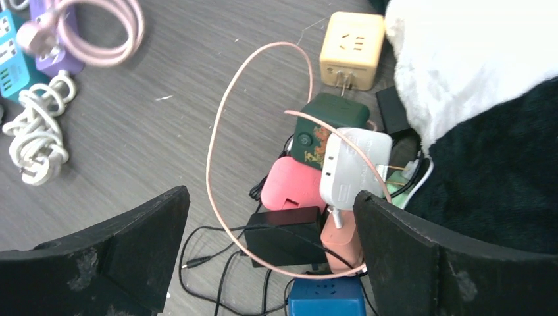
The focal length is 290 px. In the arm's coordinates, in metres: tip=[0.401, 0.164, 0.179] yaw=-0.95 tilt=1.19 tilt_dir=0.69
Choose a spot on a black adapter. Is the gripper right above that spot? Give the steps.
Black adapter: pixel (283, 234)
Where the gripper would land: (294, 219)
Gap right in the picture ≈ -0.010 m
Gap up in the picture ≈ -0.014 m
Picture right, in the arm's axes = (cos(yaw), sin(yaw)) = (cos(-0.95), sin(-0.95)) = (0.582, -0.813)
Picture up, in the arm's axes = (-sin(yaw), cos(yaw)) = (0.813, 0.582)
Move = gap right × picture right + gap up × picture up = -0.010 × (0.582, -0.813) + (-0.014) × (0.813, 0.582) = (-0.017, 0.000) m
New position = tip + move = (0.401, 0.164) + (-0.017, 0.000) = (0.384, 0.164) m
Length of the move = √((-0.017)² + 0.000²) = 0.017 m
Lined up (within 0.02 m)? 0.017 < 0.02, so yes
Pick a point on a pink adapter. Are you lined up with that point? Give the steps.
Pink adapter: pixel (291, 187)
Where the gripper would land: (294, 219)
Gap right in the picture ≈ -0.004 m
Gap up in the picture ≈ 0.032 m
Picture right, in the arm's axes = (cos(yaw), sin(yaw)) = (cos(-0.95), sin(-0.95)) = (0.582, -0.813)
Picture up, in the arm's axes = (-sin(yaw), cos(yaw)) = (0.813, 0.582)
Move = gap right × picture right + gap up × picture up = -0.004 × (0.582, -0.813) + 0.032 × (0.813, 0.582) = (0.024, 0.022) m
New position = tip + move = (0.401, 0.164) + (0.024, 0.022) = (0.425, 0.186) m
Length of the move = √(0.024² + 0.022²) = 0.033 m
Lined up (within 0.02 m)? 0.033 ≥ 0.02, so no
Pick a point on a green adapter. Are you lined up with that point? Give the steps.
Green adapter: pixel (341, 112)
Where the gripper would land: (294, 219)
Gap right in the picture ≈ 0.047 m
Gap up in the picture ≈ 0.090 m
Picture right, in the arm's axes = (cos(yaw), sin(yaw)) = (cos(-0.95), sin(-0.95)) = (0.582, -0.813)
Picture up, in the arm's axes = (-sin(yaw), cos(yaw)) = (0.813, 0.582)
Move = gap right × picture right + gap up × picture up = 0.047 × (0.582, -0.813) + 0.090 × (0.813, 0.582) = (0.101, 0.014) m
New position = tip + move = (0.401, 0.164) + (0.101, 0.014) = (0.502, 0.178) m
Length of the move = √(0.101² + 0.014²) = 0.102 m
Lined up (within 0.02 m)? 0.102 ≥ 0.02, so no
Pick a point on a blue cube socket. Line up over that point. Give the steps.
Blue cube socket: pixel (320, 297)
Where the gripper would land: (294, 219)
Gap right in the picture ≈ 0.021 m
Gap up in the picture ≈ -0.063 m
Picture right, in the arm's axes = (cos(yaw), sin(yaw)) = (cos(-0.95), sin(-0.95)) = (0.582, -0.813)
Picture up, in the arm's axes = (-sin(yaw), cos(yaw)) = (0.813, 0.582)
Move = gap right × picture right + gap up × picture up = 0.021 × (0.582, -0.813) + (-0.063) × (0.813, 0.582) = (-0.039, -0.054) m
New position = tip + move = (0.401, 0.164) + (-0.039, -0.054) = (0.362, 0.110) m
Length of the move = √((-0.039)² + (-0.054)²) = 0.067 m
Already lined up (within 0.02 m)? 0.067 ≥ 0.02, so no
